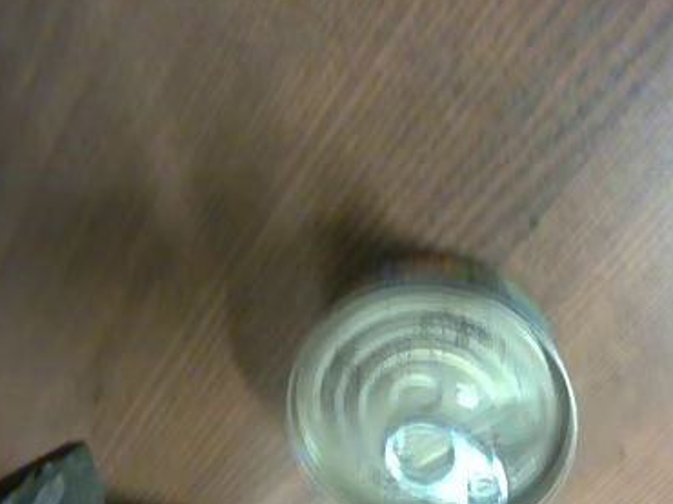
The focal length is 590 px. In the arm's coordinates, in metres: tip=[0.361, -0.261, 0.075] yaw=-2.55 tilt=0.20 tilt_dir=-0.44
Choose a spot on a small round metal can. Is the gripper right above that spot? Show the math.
Small round metal can: pixel (431, 397)
Going straight down, the gripper lands at: (430, 337)
Offset right in the image ≈ 0.001 m
Offset up in the image ≈ -0.016 m
Image right, in the arm's axes = (cos(yaw), sin(yaw)) = (cos(-2.55), sin(-2.55)) = (-0.830, -0.558)
Image up, in the arm's axes = (-sin(yaw), cos(yaw)) = (0.558, -0.830)
Move = offset right × image right + offset up × image up = 0.001 × (-0.830, -0.558) + (-0.016) × (0.558, -0.830) = (-0.010, 0.013) m
New position = tip + move = (0.361, -0.261) + (-0.010, 0.013) = (0.351, -0.248) m
Length of the move = √((-0.010)² + 0.013²) = 0.016 m
Lined up (within 0.02 m)? 0.016 < 0.02, so yes
